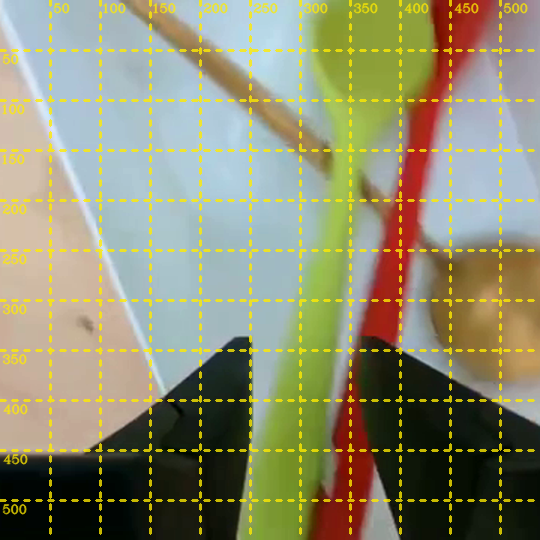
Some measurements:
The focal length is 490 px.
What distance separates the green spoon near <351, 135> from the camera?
15.3 centimetres

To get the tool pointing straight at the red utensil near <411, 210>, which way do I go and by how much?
right 3.8 centimetres, then up 2.1 centimetres

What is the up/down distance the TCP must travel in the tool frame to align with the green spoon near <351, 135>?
up 4.3 centimetres

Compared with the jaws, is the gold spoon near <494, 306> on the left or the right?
right

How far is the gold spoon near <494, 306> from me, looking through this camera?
16.4 centimetres

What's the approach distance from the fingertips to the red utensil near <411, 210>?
5.4 centimetres

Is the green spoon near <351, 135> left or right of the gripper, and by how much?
right 1.9 centimetres

